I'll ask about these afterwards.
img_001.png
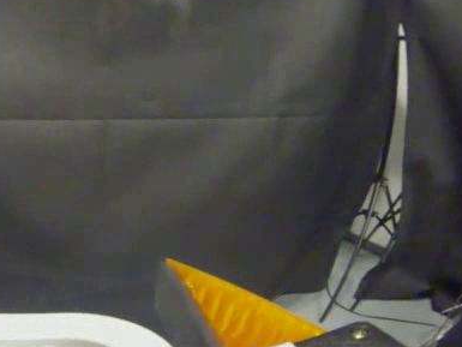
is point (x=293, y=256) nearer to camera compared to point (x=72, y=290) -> No
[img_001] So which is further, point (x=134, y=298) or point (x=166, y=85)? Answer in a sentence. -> Point (x=134, y=298) is the farther one.
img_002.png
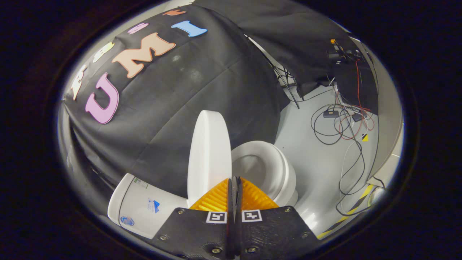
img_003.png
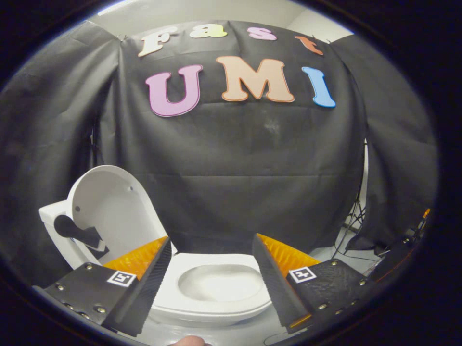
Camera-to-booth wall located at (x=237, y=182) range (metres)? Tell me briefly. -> Close to 0.711 meters.
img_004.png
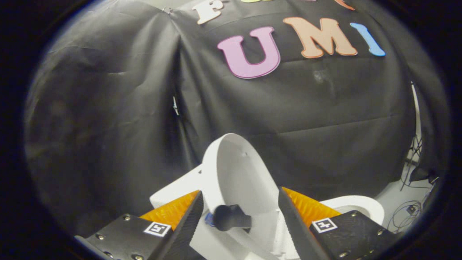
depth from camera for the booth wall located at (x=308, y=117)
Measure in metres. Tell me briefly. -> Maybe 0.614 meters.
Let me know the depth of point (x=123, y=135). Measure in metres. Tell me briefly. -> Maybe 0.534 meters.
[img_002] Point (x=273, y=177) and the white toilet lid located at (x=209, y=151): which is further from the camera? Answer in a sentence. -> Point (x=273, y=177) is more distant.
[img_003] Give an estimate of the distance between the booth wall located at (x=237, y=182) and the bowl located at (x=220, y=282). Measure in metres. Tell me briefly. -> Straight line: 0.489 meters.
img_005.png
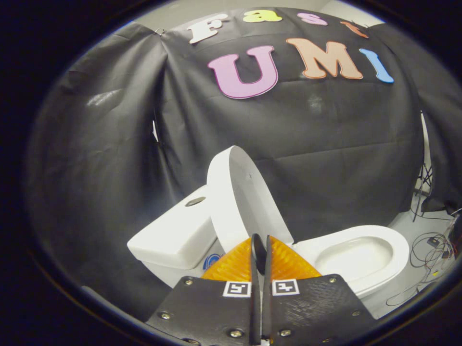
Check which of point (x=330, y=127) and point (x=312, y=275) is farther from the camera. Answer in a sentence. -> Point (x=330, y=127) sits farther back.
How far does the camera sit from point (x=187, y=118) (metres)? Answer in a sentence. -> That's 0.684 meters.
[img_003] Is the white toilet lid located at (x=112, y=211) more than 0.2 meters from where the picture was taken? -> Yes
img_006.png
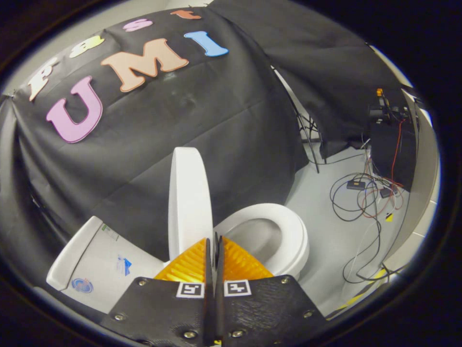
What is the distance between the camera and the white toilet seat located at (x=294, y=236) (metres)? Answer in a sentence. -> It's about 0.324 meters away.
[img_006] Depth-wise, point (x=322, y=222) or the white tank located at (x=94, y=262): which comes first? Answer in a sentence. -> The nearer one is the white tank located at (x=94, y=262).
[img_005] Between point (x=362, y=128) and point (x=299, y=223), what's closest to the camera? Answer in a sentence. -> I'd say point (x=362, y=128).
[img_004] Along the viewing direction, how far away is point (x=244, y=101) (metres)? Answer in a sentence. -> I'd say 0.722 meters.
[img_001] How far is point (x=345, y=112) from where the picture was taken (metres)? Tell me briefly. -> Roughly 0.886 meters from the viewpoint.
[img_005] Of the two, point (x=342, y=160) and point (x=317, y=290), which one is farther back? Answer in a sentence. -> I think point (x=342, y=160).
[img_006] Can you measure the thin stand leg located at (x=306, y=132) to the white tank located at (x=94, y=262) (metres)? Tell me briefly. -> Around 1.343 meters.
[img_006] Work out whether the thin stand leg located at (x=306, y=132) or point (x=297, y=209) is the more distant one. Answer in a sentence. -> The thin stand leg located at (x=306, y=132) is deeper.
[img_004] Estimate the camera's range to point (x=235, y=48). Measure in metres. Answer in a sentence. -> Point (x=235, y=48) sits about 0.671 meters away.
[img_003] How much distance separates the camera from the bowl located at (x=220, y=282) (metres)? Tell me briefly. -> Roughly 0.428 meters.
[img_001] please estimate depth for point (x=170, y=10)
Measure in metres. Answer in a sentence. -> It's about 0.656 meters away.
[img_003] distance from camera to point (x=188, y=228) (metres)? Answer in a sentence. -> That's 0.757 meters.
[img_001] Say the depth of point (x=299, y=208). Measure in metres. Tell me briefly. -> Looks like 0.924 meters.
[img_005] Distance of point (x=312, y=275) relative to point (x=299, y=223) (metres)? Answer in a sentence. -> That's roughly 0.745 meters.
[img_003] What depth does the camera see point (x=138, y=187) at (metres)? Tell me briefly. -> 0.481 meters or so.
